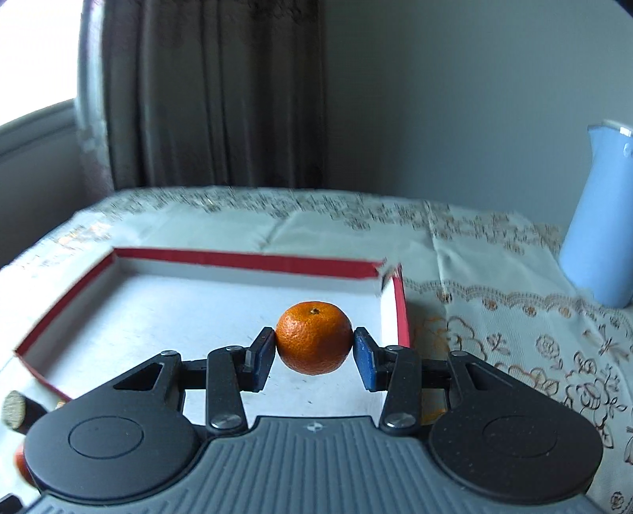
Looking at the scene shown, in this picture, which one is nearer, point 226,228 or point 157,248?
point 157,248

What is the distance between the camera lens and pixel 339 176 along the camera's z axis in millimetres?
1200

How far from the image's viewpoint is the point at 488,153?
792mm

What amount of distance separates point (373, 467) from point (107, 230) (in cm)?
52.2

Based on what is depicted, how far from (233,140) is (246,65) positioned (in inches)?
9.69

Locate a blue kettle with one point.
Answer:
(599, 222)

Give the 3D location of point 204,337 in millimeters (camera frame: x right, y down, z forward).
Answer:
(-91, 62, 232)

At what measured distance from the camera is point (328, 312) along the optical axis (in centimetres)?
13.0

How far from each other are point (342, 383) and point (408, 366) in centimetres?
12.7

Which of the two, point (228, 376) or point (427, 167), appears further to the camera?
point (427, 167)

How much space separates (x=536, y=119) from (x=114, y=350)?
109.1 cm

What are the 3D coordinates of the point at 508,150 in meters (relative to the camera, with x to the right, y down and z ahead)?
(0.620, -0.358, 0.746)

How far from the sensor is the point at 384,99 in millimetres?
929

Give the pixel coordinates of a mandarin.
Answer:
(313,337)

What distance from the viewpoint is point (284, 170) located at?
1.118 meters

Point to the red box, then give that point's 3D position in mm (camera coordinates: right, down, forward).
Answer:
(253,259), at (-57, -4, 282)

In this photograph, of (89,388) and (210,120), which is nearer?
(89,388)

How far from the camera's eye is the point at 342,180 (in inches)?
47.15

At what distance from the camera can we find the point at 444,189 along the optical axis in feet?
3.123

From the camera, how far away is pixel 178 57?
1.921 ft
